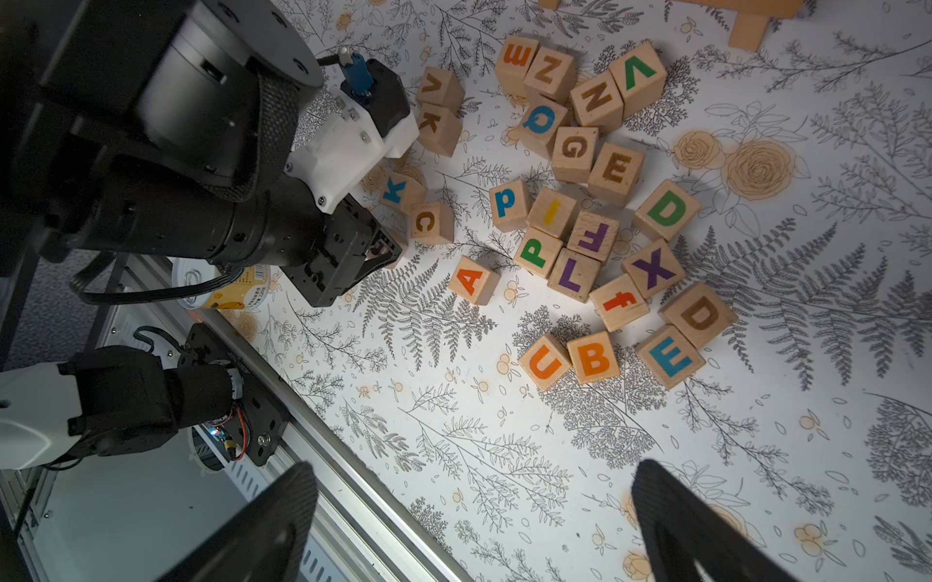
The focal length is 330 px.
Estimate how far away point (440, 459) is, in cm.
30.1
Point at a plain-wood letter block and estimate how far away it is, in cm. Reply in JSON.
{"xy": [668, 354], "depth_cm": 21.4}
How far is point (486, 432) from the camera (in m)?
0.29
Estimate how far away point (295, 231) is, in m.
0.21
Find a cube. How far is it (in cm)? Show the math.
Location: (668, 209)
Edges: (648, 197), (682, 227)
Size in the image = √((682 − 648)² + (227 − 197)²) = 45 px
Real size ≈ 2.9 cm
Depth = focal length × real size / size in the image = 330 × 2.9 / 45 = 21.3 cm
